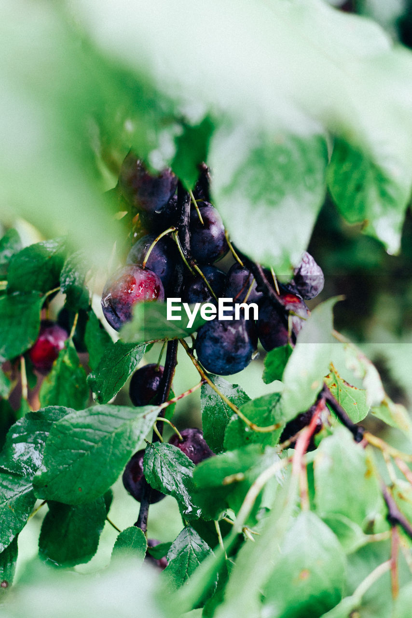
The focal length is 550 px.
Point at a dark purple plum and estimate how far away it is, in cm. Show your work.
Pixel: (129, 293)
Edges: (104, 315), (154, 273)
Size in pixels = √((154 - 104)² + (315 - 273)²) = 65 px
Real size ≈ 2.9 cm
Distance = focal length × real size / size in pixels = 550 × 2.9 / 65 = 24.5 cm
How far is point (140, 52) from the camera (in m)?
0.126
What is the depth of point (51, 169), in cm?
12.3
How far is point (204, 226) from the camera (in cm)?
26.8
